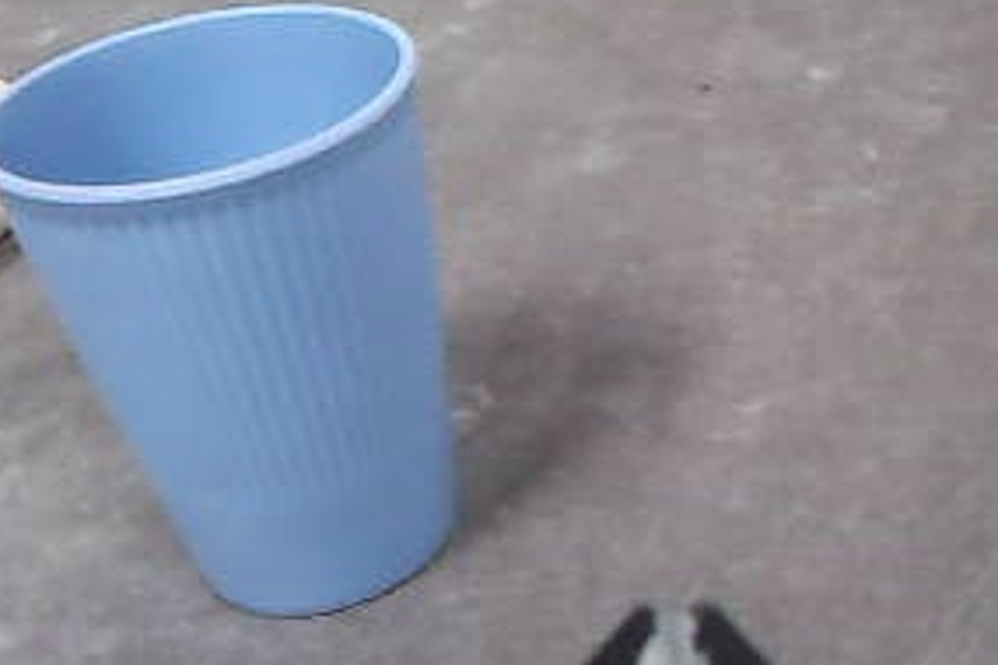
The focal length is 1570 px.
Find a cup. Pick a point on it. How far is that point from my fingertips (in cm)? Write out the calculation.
Where the fingertips would meet: pixel (674, 645), depth ≈ 13.4 cm
Cup: pixel (208, 180), depth ≈ 26.0 cm
Ahead = object depth - fingertip depth = 26.0 - 13.4 = 12.6 cm
Right of the fingertips ≈ -7.7 cm
Down from the fingertips ≈ -5.2 cm
Straight-line distance = √(ahead² + right² + down²) = √(12.6² + (-7.7)² + (-5.2)²) = 15.7 cm
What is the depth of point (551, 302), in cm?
41.8
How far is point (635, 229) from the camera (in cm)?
44.5
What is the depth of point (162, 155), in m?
0.329
